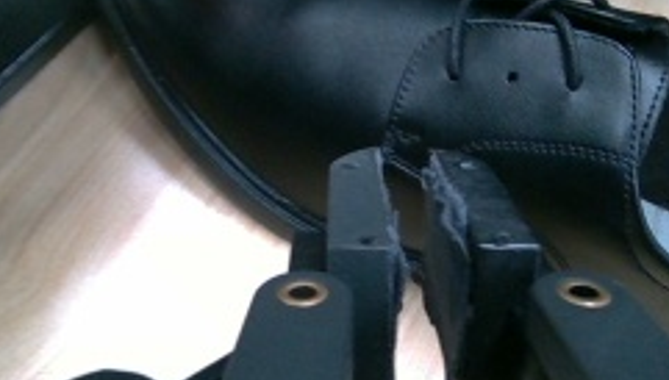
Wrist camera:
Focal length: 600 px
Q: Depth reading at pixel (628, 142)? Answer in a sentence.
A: I'd say 16.6 centimetres.
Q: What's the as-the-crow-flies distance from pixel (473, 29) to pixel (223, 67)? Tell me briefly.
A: Around 8.4 centimetres.
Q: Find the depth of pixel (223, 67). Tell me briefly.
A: 20.7 centimetres, roughly.
